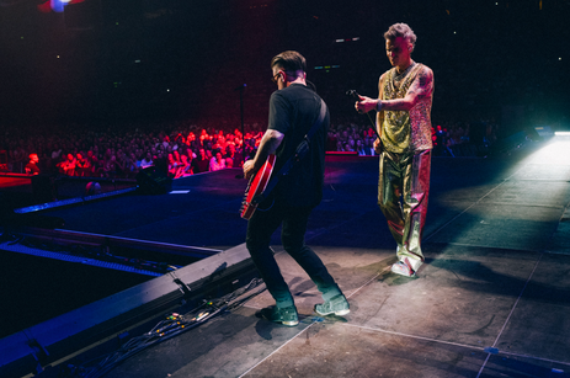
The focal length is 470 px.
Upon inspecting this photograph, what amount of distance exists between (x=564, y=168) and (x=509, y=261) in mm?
5665

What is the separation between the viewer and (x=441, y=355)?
7.11 feet

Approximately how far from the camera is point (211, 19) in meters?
21.5

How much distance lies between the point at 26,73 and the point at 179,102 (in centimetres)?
911

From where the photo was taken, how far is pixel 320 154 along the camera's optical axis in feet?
8.40

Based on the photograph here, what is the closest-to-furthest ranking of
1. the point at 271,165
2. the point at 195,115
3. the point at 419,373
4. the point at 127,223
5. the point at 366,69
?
the point at 419,373 → the point at 271,165 → the point at 127,223 → the point at 366,69 → the point at 195,115

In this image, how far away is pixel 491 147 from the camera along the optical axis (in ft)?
33.5

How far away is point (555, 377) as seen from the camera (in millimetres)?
1936

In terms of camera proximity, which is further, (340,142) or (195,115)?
(195,115)

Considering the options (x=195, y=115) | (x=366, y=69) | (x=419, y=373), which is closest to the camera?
(x=419, y=373)

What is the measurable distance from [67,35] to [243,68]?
35.2ft

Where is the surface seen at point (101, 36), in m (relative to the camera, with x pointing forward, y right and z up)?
(24.17, -9.43, 7.87)

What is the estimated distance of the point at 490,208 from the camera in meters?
5.22

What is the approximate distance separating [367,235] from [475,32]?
14539mm

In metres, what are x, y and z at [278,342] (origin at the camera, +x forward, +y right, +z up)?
(2.39, -0.03, -0.79)

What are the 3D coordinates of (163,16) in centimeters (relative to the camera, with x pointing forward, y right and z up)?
(2249, -585, 830)

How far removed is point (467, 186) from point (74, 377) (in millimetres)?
5911

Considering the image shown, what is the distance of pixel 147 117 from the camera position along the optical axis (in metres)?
23.8

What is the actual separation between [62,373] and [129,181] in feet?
20.7

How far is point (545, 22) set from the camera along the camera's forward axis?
15.3 m

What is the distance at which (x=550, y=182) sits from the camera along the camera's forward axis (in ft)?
21.9

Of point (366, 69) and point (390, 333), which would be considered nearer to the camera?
point (390, 333)

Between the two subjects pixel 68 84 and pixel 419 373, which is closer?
pixel 419 373
